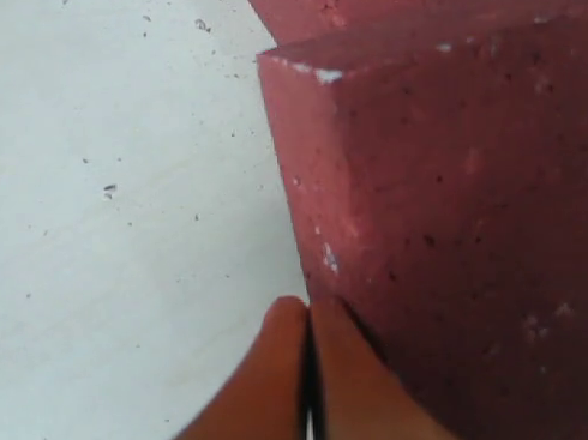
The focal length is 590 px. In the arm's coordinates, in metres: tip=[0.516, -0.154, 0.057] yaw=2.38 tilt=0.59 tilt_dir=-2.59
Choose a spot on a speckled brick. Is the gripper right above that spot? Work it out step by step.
Speckled brick: at (484, 152)
Spot straight below the gripper: (268, 331)
Gap right in the picture ≈ 0.022 m
Gap up in the picture ≈ 0.032 m
Picture right, in the arm's axes = (cos(yaw), sin(yaw)) = (cos(2.38), sin(2.38)) = (-0.724, 0.690)
Picture up, in the arm's axes = (-sin(yaw), cos(yaw)) = (-0.690, -0.724)
Move = gap right × picture right + gap up × picture up = 0.022 × (-0.724, 0.690) + 0.032 × (-0.690, -0.724) = (-0.038, -0.008) m
Goal = tip + move = (0.516, -0.154) + (-0.038, -0.008) = (0.478, -0.162) m
Length of the move = √((-0.038)² + (-0.008)²) = 0.039 m
Lined up (within 0.02 m)? 0.039 ≥ 0.02, so no
